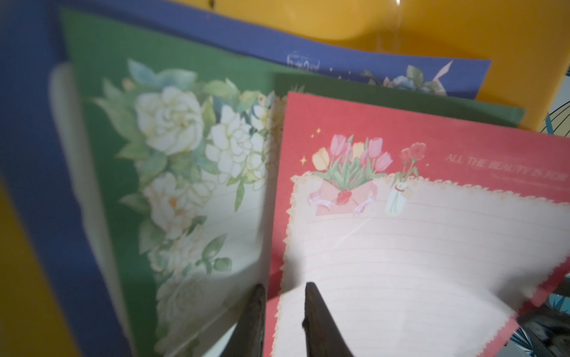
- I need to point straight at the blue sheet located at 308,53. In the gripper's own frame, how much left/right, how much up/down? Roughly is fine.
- The gripper should go 1 cm right and 9 cm up.
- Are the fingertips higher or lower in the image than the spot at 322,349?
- The fingertips are higher in the image.
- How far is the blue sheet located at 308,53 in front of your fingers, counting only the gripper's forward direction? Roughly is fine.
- About 2 cm along the axis.
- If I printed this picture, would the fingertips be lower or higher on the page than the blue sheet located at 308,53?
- The fingertips are lower in the picture.
